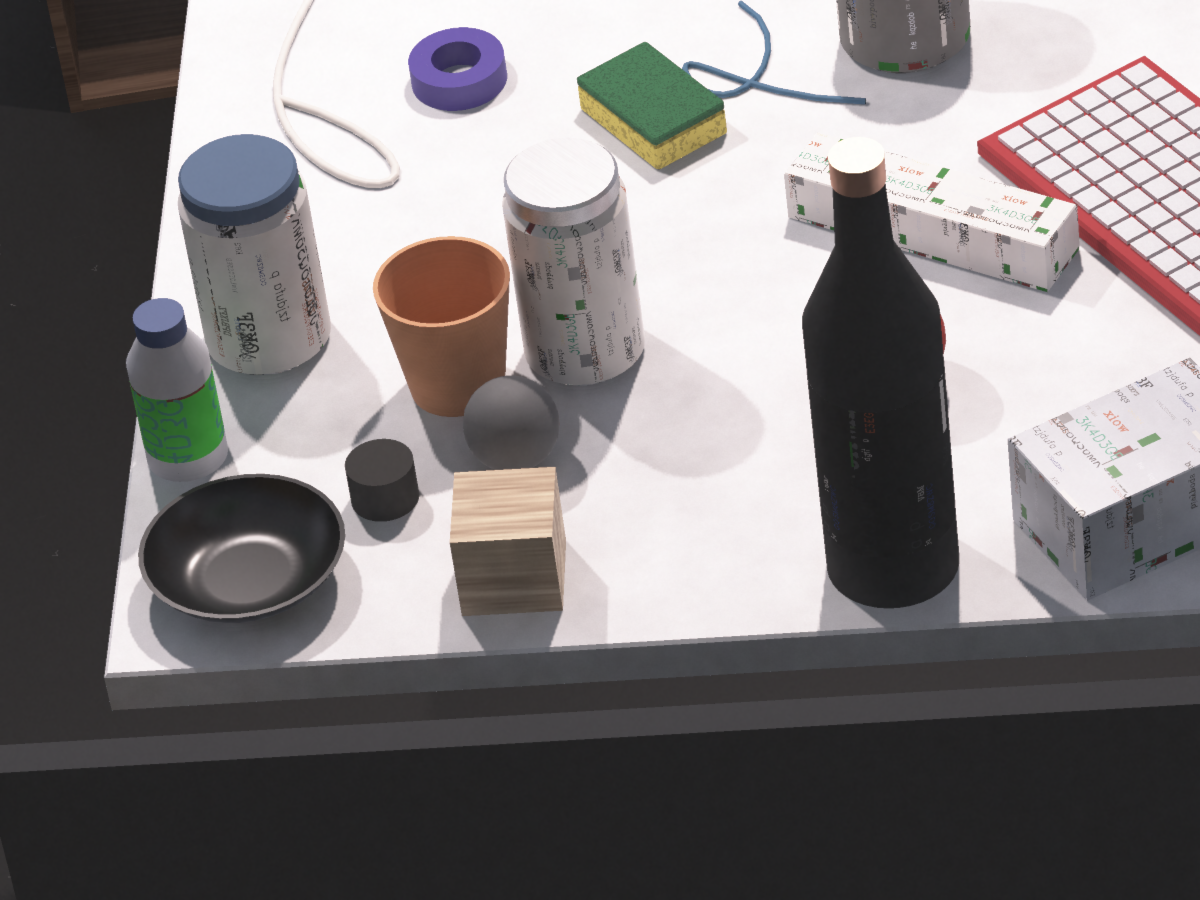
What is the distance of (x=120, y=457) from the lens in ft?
13.77

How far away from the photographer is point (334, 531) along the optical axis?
121.66 inches

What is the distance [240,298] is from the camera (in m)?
3.18

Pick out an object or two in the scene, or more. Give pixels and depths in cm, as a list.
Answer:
- box (1114, 481): 299.0 cm
- cap (382, 480): 310.6 cm

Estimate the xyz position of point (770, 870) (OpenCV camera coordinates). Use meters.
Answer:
(0.089, 0.219, 2.785)

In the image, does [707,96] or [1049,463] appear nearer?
[1049,463]

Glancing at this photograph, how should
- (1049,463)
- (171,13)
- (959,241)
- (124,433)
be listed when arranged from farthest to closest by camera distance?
(171,13), (124,433), (959,241), (1049,463)

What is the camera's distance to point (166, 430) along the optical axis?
313.9cm

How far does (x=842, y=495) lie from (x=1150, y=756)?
322 millimetres

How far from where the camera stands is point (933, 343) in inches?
114.87

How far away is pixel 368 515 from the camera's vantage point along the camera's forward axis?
3.12m

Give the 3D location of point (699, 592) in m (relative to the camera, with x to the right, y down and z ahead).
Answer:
(0.057, 0.081, 3.052)

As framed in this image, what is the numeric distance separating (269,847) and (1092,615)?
0.51 meters

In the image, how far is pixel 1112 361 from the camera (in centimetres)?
316.1

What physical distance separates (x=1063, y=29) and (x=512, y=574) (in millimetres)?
602

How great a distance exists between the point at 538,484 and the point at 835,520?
0.573 feet

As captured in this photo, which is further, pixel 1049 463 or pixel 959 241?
pixel 959 241

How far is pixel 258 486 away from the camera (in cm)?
312.4
